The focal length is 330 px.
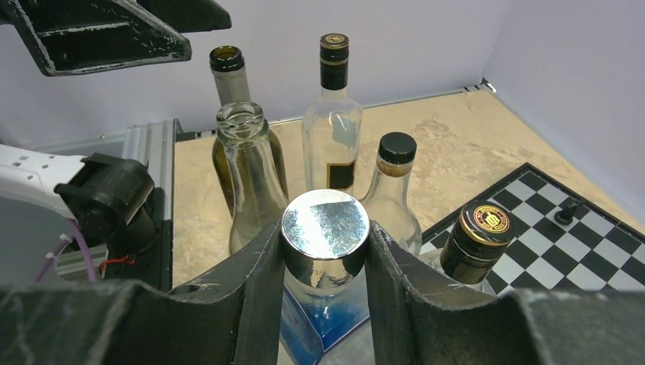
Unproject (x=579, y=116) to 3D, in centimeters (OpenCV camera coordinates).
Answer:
(46.0, -12.9, 59.7)

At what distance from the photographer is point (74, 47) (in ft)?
0.643

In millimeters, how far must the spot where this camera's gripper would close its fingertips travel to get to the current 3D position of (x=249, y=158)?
91

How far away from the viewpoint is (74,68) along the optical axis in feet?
0.660

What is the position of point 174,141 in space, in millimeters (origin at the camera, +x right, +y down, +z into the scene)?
(-305, -91, 650)

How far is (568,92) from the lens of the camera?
0.612m

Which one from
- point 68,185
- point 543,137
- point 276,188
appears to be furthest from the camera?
point 543,137

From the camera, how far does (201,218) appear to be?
0.519m

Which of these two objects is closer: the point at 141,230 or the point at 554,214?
the point at 141,230

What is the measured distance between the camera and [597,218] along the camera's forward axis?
49.6cm

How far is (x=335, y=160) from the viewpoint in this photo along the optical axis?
0.392 metres

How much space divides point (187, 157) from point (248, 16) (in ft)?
0.905

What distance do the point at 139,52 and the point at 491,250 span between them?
0.773 ft

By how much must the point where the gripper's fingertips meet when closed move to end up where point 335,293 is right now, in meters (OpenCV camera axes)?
(0.005, 0.024, 0.008)

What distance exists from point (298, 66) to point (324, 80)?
360 mm

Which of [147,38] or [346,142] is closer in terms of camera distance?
[147,38]

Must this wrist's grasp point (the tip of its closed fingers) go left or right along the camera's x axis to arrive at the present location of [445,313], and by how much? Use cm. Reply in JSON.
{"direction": "right", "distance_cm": 1.9}

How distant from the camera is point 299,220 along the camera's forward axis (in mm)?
126

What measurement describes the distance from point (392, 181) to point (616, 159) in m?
0.517

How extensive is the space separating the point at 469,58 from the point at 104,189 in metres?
0.786

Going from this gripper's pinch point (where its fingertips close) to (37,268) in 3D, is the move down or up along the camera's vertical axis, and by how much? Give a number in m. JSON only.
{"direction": "down", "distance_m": 0.084}

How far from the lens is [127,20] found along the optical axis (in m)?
0.192

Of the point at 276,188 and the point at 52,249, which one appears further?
the point at 52,249

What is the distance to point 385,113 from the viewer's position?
2.327ft

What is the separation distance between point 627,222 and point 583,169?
0.411 ft

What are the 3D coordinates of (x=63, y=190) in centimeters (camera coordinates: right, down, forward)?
(-29.1, 0.4, 35.8)

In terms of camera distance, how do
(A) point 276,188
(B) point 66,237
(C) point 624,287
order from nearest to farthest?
(A) point 276,188 → (C) point 624,287 → (B) point 66,237
